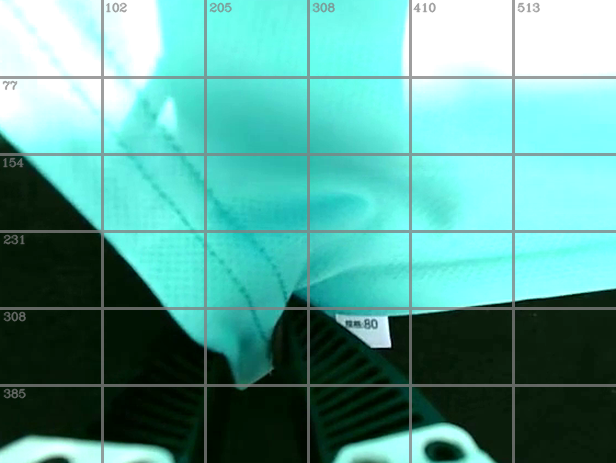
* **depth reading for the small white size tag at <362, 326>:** 14 cm
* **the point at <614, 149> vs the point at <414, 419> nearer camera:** The point at <414, 419>
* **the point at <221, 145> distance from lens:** 11 cm
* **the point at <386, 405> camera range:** 9 cm
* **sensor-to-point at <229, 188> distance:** 11 cm
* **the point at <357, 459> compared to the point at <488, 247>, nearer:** The point at <357, 459>
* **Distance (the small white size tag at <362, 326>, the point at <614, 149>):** 8 cm
